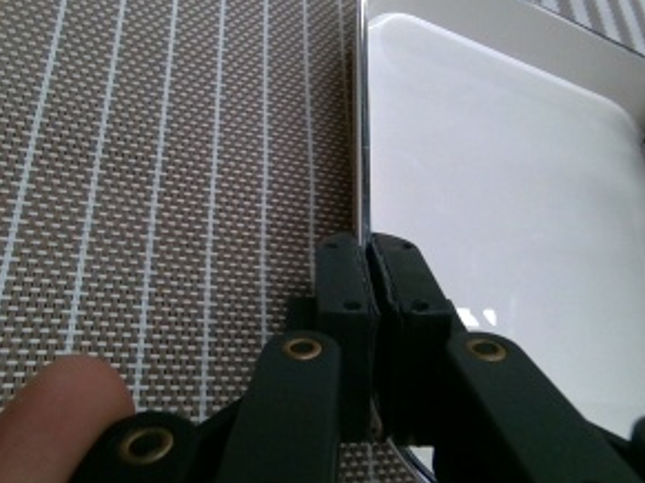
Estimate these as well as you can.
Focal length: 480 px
depth of the point at (557, 25)
A rough figure will do. Tell me briefly.
Answer:
7 inches from the camera.
Which is the closer of the two, the point at (603, 244) or the point at (72, 249)? Tell me briefly.
Answer:
The point at (72, 249) is closer to the camera.
Between the point at (213, 111) and the point at (72, 249), what's the distance? A rough figure will do. Tell me briefly.
Answer:
approx 2 inches
what is distance between the point at (639, 384) and the point at (253, 304)
A rough figure will do. Tell me briefly.
Answer:
Roughly 5 inches in a straight line.
Which has the larger depth value, the point at (639, 384) or the point at (284, 136)? Tell me briefly.
Answer:
The point at (639, 384) is further away.
